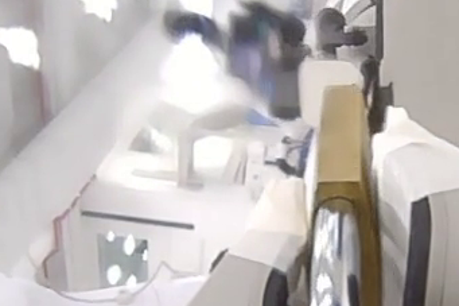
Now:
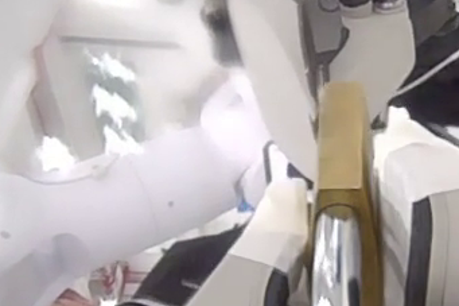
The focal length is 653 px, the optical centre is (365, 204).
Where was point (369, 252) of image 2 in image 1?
moved
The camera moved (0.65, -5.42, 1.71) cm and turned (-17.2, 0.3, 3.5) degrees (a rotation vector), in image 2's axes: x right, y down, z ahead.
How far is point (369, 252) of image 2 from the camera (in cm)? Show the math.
In image 1: it moved, so can't triangulate
Estimated depth ≈ 11.4 cm
